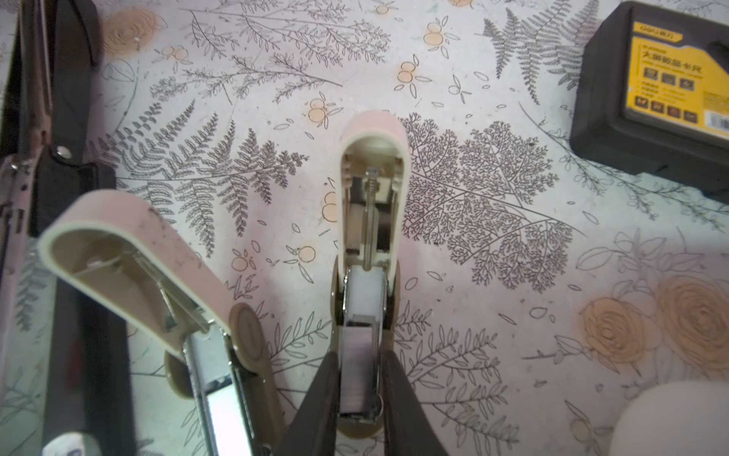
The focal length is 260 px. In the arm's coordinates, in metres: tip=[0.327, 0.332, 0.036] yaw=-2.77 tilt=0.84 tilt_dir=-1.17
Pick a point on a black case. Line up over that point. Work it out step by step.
Black case: at (636, 144)
Going straight down, the gripper lands at: (357, 367)
Error right in the picture ≈ 0.138 m
Error up in the picture ≈ 0.089 m
Picture right, in the arm's axes = (cos(yaw), sin(yaw)) = (cos(-2.77), sin(-2.77)) = (-0.932, -0.363)
Picture up, in the arm's axes = (-sin(yaw), cos(yaw)) = (0.363, -0.932)
Move = error right · picture right + error up · picture up = 0.138 · (-0.932, -0.363) + 0.089 · (0.363, -0.932) = (-0.096, -0.133) m
New position = tip + move = (0.327, 0.332) + (-0.096, -0.133) = (0.231, 0.199) m
Length of the move = √((-0.096)² + (-0.133)²) = 0.164 m
Lined up already (within 0.02 m)? 0.164 ≥ 0.02, so no
